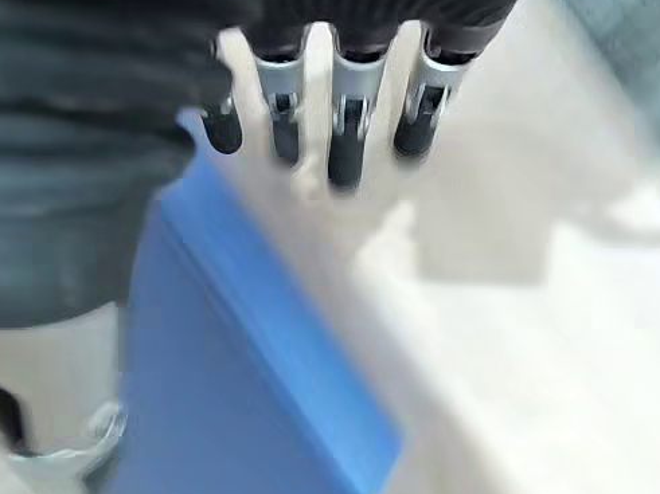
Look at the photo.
The distance from the camera to point (x=164, y=266) comes out to 0.156 m.
The distance from the camera to point (x=122, y=208) comes out to 0.056 m.
The distance from the camera to point (x=92, y=300) comes out to 0.059 m.
The distance from the camera to point (x=360, y=412) comes out to 0.183 m.
